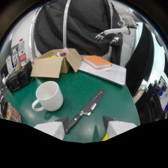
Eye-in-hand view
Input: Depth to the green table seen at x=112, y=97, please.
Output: ~0.280 metres.
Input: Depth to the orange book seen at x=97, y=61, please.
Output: ~0.459 metres.
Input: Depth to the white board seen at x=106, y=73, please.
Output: ~0.400 metres.
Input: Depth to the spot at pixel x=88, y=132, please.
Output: ~0.169 metres.
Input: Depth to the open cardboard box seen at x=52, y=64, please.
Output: ~0.327 metres.
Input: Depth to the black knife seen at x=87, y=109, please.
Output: ~0.225 metres.
